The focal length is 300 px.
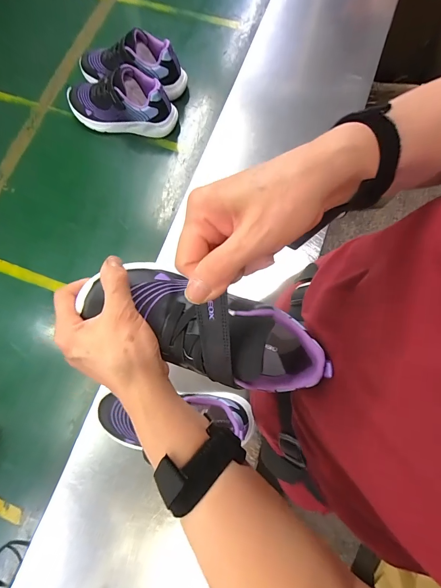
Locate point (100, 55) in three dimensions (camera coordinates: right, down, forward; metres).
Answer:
(-0.251, -0.500, 0.632)

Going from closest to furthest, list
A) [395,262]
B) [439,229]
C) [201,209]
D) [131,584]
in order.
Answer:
[201,209] → [439,229] → [395,262] → [131,584]

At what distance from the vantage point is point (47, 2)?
2.368 ft

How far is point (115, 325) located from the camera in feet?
0.734

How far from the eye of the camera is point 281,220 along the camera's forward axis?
161 millimetres

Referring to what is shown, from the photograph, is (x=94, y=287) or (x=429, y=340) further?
(x=94, y=287)

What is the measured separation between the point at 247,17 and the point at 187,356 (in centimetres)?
87.8

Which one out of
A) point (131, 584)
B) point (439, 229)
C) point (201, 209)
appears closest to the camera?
point (201, 209)

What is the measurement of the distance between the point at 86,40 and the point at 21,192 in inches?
18.82

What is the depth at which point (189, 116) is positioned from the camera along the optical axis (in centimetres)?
64.6

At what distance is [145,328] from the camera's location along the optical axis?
0.763ft

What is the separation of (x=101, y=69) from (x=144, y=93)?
0.402ft

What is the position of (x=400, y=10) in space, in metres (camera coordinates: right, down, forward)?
(0.479, -0.753, 0.800)

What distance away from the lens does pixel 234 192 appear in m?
0.168

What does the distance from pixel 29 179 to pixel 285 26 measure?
0.835 metres

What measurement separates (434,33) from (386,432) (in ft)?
4.034

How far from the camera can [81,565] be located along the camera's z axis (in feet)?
1.434

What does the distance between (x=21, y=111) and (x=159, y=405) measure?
761 millimetres

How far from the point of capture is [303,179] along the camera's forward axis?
16.4 cm

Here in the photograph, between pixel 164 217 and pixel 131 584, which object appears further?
pixel 164 217

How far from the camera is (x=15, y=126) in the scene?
0.658m

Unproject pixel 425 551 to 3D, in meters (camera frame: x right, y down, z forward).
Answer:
(0.105, 0.132, 0.154)

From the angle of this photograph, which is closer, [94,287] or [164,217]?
[94,287]
